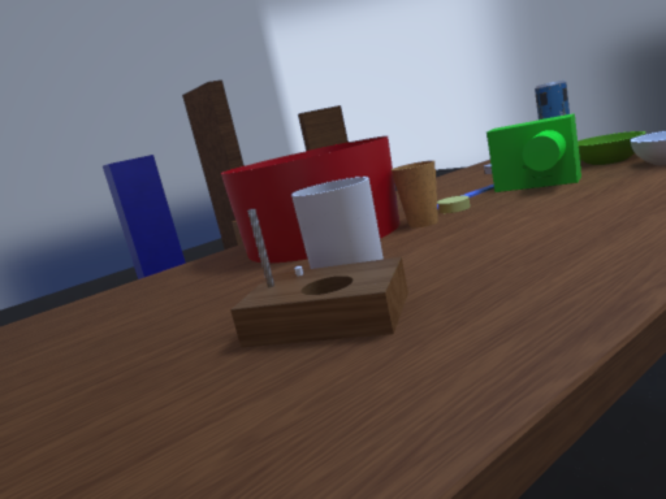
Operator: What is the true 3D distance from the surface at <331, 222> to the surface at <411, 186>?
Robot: 7.7 inches
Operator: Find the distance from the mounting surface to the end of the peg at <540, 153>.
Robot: 2.3 inches
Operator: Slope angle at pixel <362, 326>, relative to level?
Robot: 90 degrees
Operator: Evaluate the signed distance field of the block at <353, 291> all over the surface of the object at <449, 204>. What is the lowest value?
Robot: 11.3 inches
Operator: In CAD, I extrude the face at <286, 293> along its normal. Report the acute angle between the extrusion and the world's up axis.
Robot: 0 degrees
